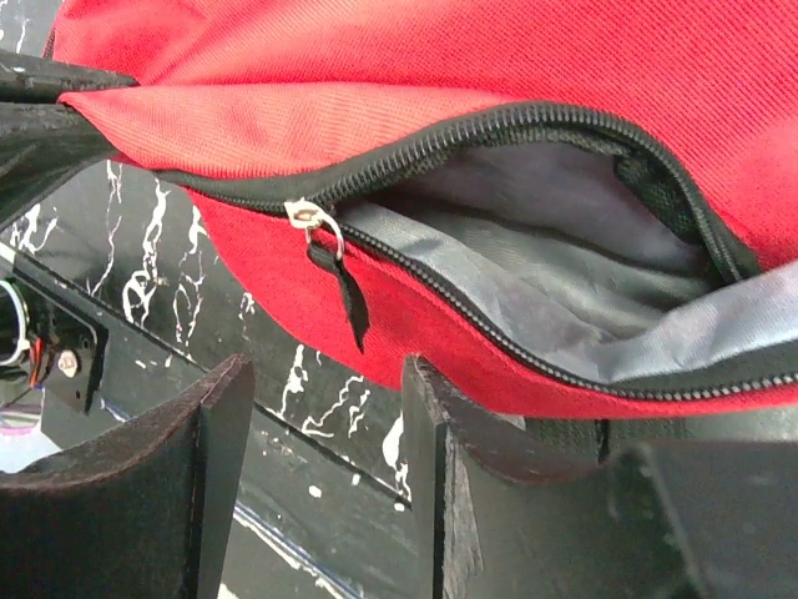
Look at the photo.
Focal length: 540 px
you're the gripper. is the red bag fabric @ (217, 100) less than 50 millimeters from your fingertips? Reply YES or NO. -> NO
